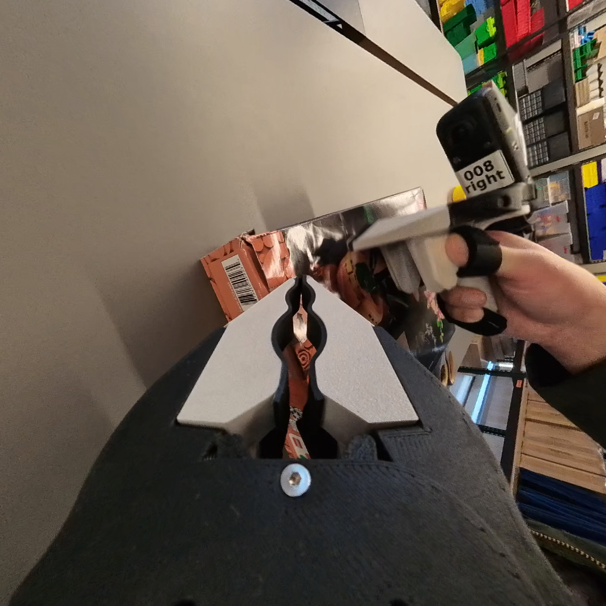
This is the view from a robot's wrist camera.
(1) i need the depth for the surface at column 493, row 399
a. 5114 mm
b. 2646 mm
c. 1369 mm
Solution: b.
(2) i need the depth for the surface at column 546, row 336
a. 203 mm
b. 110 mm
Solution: a.
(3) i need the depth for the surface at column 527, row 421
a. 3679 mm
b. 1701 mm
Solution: b.
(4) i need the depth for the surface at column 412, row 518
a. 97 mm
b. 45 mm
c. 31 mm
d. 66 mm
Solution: b.
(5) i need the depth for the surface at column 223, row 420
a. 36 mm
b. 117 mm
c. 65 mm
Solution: c.
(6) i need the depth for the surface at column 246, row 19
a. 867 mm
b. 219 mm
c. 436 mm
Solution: b.
